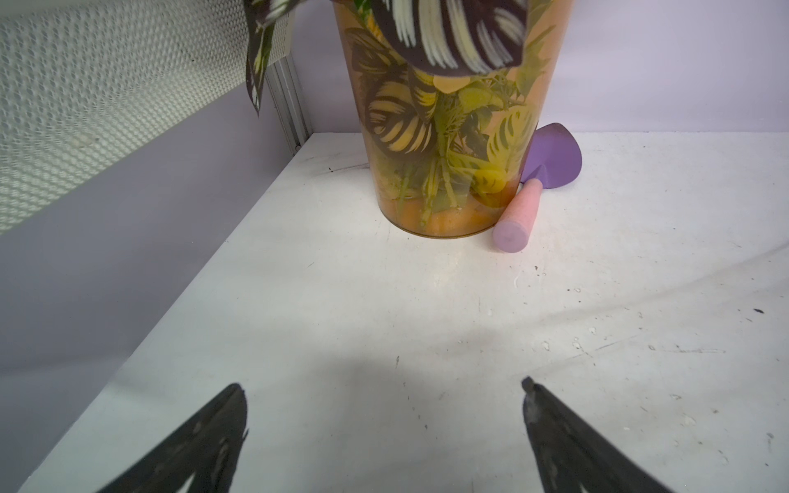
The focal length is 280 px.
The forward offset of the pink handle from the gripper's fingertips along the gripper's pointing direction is 14.7 cm.
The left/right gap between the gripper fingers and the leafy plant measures 4.0 cm right.
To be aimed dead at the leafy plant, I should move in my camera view up.
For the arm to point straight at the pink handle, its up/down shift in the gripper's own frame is 0.8 cm up.
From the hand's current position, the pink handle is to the right.
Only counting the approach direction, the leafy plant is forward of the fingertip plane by 15.1 cm.
